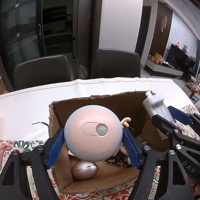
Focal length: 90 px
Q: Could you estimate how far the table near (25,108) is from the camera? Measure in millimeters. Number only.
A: 309
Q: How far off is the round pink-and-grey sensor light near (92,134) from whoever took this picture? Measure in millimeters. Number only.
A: 88
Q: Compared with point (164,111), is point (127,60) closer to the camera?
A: No
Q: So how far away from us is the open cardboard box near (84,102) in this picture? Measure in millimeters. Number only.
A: 172
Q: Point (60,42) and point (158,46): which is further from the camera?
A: point (60,42)
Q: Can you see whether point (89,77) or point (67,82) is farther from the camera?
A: point (89,77)
